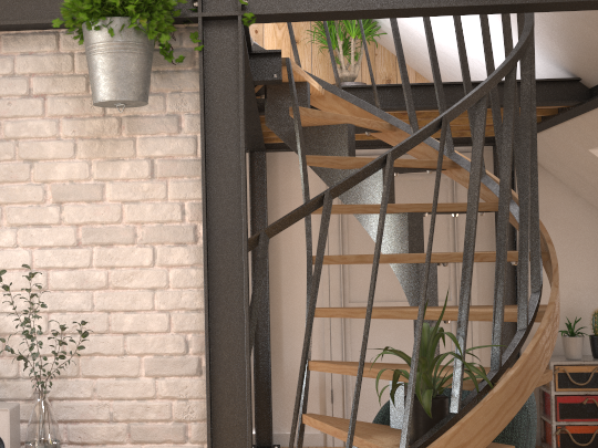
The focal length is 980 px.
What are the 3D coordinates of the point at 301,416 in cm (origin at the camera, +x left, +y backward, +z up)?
(-1, -429, -84)

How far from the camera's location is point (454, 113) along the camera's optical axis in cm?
353

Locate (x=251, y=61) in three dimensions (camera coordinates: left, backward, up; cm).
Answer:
(22, -448, 74)

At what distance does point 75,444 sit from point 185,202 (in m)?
0.86

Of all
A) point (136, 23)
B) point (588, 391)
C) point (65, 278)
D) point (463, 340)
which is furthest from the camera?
point (588, 391)

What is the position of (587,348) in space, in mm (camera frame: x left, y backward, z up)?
(-2232, -7923, -973)

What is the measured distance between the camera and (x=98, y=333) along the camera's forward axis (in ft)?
10.3

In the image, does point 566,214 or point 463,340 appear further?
point 566,214

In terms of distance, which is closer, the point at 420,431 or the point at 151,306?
the point at 151,306

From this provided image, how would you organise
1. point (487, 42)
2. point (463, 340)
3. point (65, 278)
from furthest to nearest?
point (487, 42) → point (463, 340) → point (65, 278)

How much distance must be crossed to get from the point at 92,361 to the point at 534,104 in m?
2.14

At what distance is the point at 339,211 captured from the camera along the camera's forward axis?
4.47 meters

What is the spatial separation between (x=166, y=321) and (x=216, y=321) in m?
0.17

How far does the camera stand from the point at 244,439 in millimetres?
3107

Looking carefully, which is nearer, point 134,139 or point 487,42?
point 134,139

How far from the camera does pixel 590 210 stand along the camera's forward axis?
26.1 ft

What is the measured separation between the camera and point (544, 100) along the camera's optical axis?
5.61m

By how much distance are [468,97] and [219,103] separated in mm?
962

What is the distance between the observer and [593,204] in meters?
7.88

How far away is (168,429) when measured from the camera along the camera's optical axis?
3.14 m

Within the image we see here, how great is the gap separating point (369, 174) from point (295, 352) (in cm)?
466

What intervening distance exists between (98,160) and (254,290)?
0.68 m

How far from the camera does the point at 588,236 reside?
7937 mm
